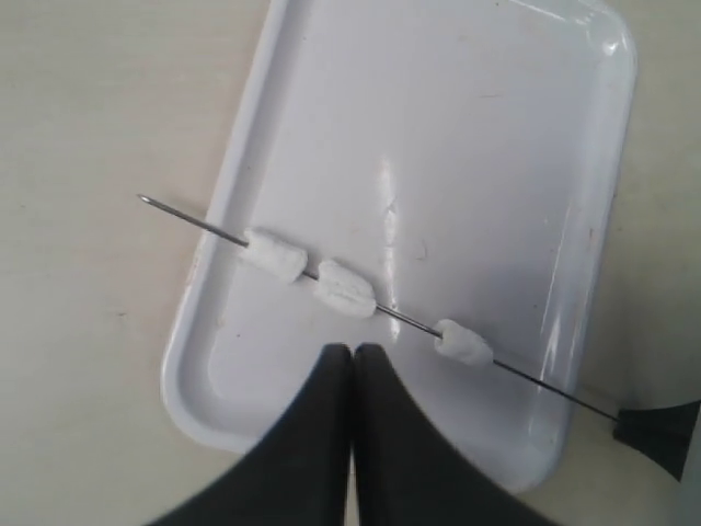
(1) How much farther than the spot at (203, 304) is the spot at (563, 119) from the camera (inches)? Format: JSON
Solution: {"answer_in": 2.6}
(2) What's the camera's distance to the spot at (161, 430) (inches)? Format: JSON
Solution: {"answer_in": 8.8}
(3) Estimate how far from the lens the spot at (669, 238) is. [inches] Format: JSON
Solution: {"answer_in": 12.3}
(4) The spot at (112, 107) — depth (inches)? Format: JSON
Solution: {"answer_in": 8.9}
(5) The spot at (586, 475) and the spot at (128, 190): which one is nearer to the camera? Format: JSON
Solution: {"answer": "spot at (128, 190)"}
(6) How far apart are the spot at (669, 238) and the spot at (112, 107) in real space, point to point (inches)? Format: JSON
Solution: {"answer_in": 11.8}
